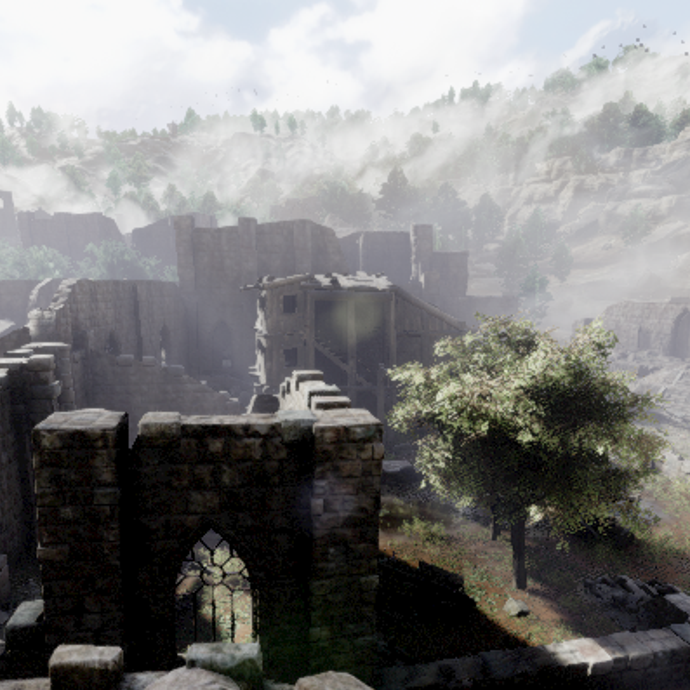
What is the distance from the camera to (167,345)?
133 ft

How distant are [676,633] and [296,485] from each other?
10.6 metres

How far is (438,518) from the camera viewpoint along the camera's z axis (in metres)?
22.6

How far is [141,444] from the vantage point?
379 inches

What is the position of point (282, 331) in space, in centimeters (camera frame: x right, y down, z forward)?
(-336, -62, 2985)

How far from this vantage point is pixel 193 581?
54.3 feet

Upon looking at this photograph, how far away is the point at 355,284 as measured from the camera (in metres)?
29.8

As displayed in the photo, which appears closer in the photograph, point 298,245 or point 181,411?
point 181,411

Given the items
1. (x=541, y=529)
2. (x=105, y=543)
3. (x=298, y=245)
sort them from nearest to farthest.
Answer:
(x=105, y=543) < (x=541, y=529) < (x=298, y=245)

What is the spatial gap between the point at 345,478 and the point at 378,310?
912 inches

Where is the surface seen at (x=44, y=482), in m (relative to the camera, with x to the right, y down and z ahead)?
(-5.03, 2.32, 9.08)

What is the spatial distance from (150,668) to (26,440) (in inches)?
443

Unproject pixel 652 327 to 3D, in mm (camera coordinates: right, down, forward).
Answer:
(25749, -1260, 47104)

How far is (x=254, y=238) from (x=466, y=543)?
30649 mm

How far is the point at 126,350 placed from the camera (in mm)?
33164

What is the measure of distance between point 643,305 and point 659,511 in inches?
1119

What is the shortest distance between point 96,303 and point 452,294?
37.6 m

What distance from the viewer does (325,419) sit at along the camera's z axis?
1042 centimetres

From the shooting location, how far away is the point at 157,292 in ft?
126

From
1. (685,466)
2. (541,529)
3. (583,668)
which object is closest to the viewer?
(583,668)

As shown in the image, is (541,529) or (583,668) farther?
(541,529)

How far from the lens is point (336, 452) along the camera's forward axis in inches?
397

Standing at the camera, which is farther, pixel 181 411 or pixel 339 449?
pixel 181 411
